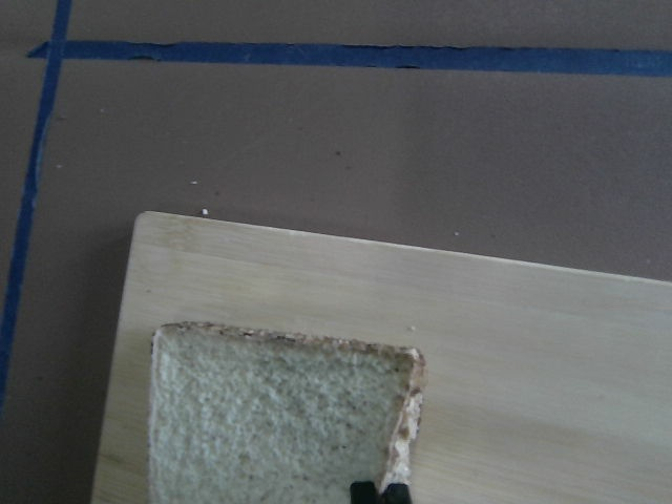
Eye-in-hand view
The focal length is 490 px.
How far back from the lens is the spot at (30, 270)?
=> 252 mm
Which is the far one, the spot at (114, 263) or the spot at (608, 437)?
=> the spot at (114, 263)
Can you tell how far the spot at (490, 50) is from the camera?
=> 204 mm
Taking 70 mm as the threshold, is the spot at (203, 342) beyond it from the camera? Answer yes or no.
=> yes
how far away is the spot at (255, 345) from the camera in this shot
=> 162 mm
